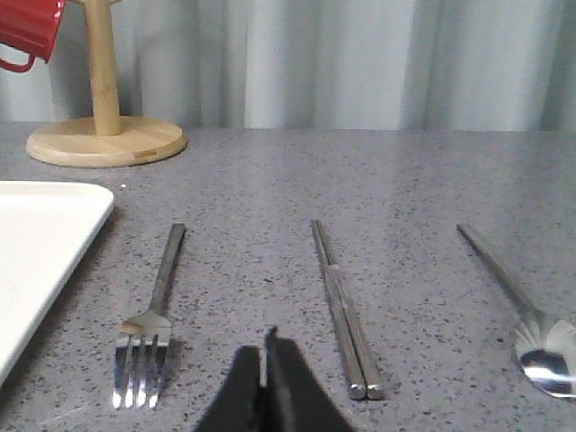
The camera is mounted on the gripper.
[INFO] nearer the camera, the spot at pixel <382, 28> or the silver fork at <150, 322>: The silver fork at <150, 322>
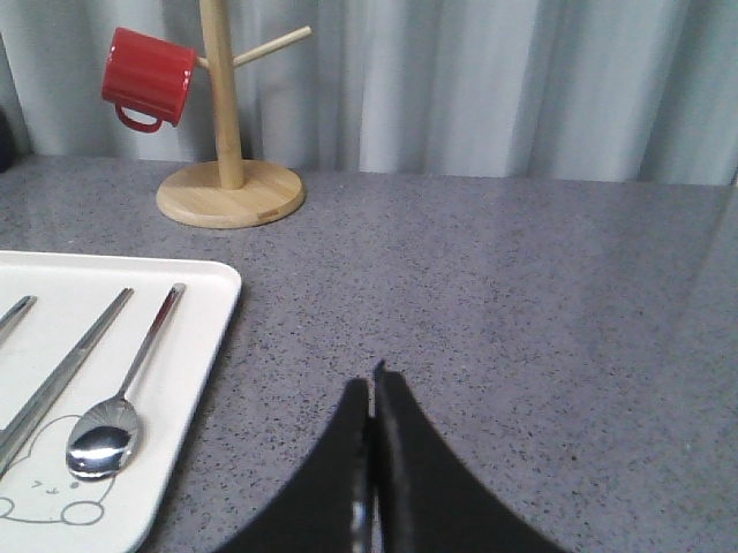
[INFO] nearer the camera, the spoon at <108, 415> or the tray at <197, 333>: The spoon
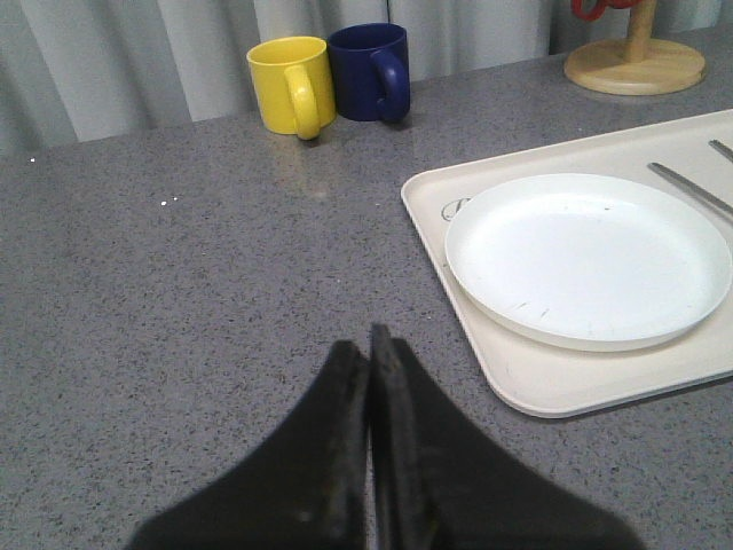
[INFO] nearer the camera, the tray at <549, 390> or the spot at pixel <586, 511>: The spot at pixel <586, 511>
